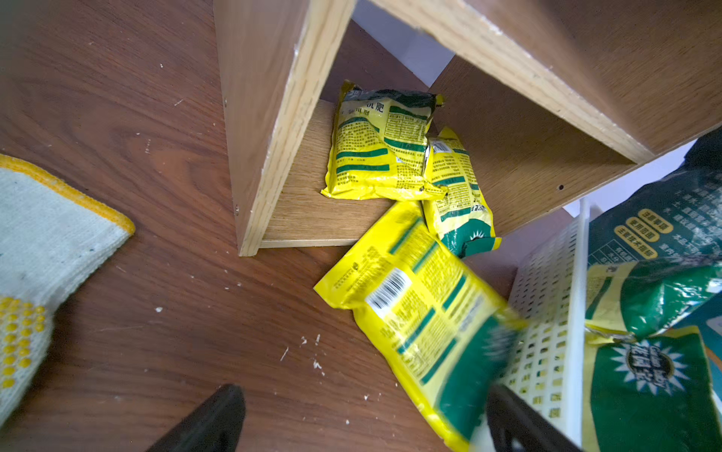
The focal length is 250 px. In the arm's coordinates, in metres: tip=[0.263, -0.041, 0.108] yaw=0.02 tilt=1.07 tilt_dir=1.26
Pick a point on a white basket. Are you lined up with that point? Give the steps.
White basket: pixel (542, 374)
Spot straight below the gripper: (286, 384)
Gap right in the image ≈ 0.153 m
Gap up in the image ≈ 0.006 m
Image right, in the arm's axes = (cos(yaw), sin(yaw)) = (cos(0.02), sin(0.02)) = (1.000, 0.020)
Image up, in the arm's axes = (-sin(yaw), cos(yaw)) = (-0.020, 1.000)
Move = gap right × image right + gap up × image up = 0.153 × (1.000, 0.020) + 0.006 × (-0.020, 1.000) = (0.153, 0.009) m
New position = tip + move = (0.263, -0.041) + (0.153, 0.009) = (0.416, -0.032) m
Distance to move = √(0.153² + 0.009²) = 0.153 m
Lined up (within 0.02 m)? 0.153 ≥ 0.02, so no
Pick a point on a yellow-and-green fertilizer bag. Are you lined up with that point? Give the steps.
Yellow-and-green fertilizer bag: pixel (442, 327)
Spot straight below the gripper: (286, 384)
Gap right in the image ≈ 0.116 m
Gap up in the image ≈ 0.040 m
Image right, in the arm's axes = (cos(yaw), sin(yaw)) = (cos(0.02), sin(0.02)) = (1.000, 0.020)
Image up, in the arm's axes = (-sin(yaw), cos(yaw)) = (-0.020, 1.000)
Move = gap right × image right + gap up × image up = 0.116 × (1.000, 0.020) + 0.040 × (-0.020, 1.000) = (0.115, 0.042) m
New position = tip + move = (0.263, -0.041) + (0.115, 0.042) = (0.378, 0.001) m
Distance to move = √(0.115² + 0.042²) = 0.122 m
Lined up (within 0.02 m)? 0.122 ≥ 0.02, so no
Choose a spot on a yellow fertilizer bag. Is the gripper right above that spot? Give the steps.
Yellow fertilizer bag: pixel (460, 217)
Spot straight below the gripper: (286, 384)
Gap right in the image ≈ 0.139 m
Gap up in the image ≈ 0.137 m
Image right, in the arm's axes = (cos(yaw), sin(yaw)) = (cos(0.02), sin(0.02)) = (1.000, 0.020)
Image up, in the arm's axes = (-sin(yaw), cos(yaw)) = (-0.020, 1.000)
Move = gap right × image right + gap up × image up = 0.139 × (1.000, 0.020) + 0.137 × (-0.020, 1.000) = (0.136, 0.140) m
New position = tip + move = (0.263, -0.041) + (0.136, 0.140) = (0.399, 0.099) m
Distance to move = √(0.136² + 0.140²) = 0.195 m
Lined up (within 0.02 m)? 0.195 ≥ 0.02, so no
